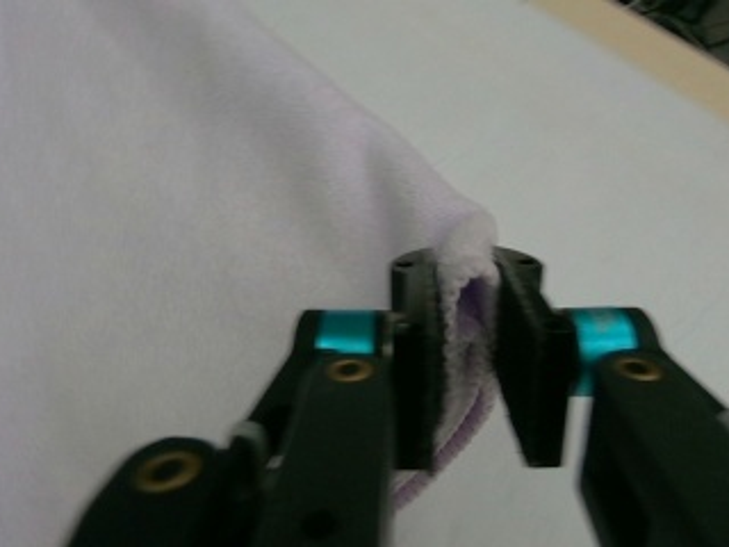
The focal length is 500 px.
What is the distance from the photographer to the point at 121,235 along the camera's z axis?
22.4 centimetres

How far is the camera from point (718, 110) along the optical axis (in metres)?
0.26

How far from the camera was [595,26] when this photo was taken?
0.30 meters

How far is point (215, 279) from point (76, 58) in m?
0.16

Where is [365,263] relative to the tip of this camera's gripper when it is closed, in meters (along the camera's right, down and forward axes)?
(-0.018, -0.010, 0.074)

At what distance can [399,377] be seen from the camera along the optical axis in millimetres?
78

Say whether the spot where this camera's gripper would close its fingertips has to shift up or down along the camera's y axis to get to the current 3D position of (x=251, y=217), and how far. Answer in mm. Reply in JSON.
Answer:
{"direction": "up", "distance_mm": 30}

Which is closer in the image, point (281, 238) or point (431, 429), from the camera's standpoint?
point (431, 429)

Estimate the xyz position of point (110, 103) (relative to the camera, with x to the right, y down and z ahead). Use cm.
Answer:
(-12.5, -8.4, 25.7)

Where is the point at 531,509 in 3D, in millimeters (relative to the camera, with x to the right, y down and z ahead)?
(57, 80, 163)

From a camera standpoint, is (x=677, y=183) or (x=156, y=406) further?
(x=677, y=183)

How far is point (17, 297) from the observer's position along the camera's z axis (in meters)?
0.21

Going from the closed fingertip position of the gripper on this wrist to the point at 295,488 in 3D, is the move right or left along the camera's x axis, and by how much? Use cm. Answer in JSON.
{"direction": "left", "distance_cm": 2.6}

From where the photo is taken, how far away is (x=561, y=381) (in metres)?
0.07

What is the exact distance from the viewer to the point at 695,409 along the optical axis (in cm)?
5.7

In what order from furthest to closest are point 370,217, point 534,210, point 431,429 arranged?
point 534,210
point 370,217
point 431,429

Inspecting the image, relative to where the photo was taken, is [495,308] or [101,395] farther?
[101,395]

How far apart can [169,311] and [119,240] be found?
0.04 metres

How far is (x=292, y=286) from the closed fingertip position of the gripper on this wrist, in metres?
0.10

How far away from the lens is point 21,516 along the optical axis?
0.17 meters

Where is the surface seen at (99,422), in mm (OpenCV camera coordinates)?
(-93, 53, 184)

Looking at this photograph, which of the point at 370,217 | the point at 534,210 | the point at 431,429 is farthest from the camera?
the point at 534,210

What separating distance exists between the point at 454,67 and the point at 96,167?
0.19 meters

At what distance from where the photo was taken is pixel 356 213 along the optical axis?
18.5 cm

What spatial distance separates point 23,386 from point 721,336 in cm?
27.1

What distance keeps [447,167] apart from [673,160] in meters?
0.12

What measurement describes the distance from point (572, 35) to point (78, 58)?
0.28 m
